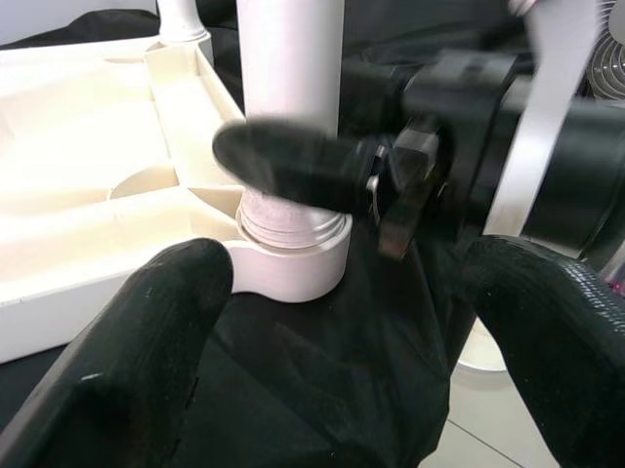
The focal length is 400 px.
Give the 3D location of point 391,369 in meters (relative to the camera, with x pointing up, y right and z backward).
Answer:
(-0.058, 0.032, -0.171)

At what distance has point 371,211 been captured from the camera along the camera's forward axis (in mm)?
122

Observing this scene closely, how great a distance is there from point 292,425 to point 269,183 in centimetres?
9.4

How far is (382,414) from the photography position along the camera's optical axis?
0.513 ft

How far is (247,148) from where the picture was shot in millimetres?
126

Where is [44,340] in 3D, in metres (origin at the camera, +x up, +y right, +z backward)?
(-0.045, -0.114, -0.166)

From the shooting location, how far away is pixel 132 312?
0.208 feet

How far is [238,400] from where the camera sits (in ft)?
0.528

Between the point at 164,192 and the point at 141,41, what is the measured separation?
0.257m

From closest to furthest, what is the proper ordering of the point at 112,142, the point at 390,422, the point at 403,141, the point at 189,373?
the point at 189,373 < the point at 403,141 < the point at 390,422 < the point at 112,142

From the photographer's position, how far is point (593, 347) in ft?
0.199

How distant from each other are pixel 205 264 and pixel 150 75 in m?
0.305

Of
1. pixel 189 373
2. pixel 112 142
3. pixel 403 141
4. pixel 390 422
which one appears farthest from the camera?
pixel 112 142

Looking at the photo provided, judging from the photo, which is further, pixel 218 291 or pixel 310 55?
pixel 310 55

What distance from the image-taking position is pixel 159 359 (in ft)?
0.205

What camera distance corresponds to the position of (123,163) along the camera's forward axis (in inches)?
10.13

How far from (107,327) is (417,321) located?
6.09 inches

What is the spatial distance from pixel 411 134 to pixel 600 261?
0.063 meters

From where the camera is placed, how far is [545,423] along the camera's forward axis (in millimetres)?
71

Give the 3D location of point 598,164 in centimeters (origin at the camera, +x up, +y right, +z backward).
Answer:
(1.8, 7.1, -10.0)

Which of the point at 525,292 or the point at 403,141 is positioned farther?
the point at 403,141

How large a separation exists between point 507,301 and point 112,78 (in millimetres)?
353

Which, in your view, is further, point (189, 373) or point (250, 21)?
point (250, 21)
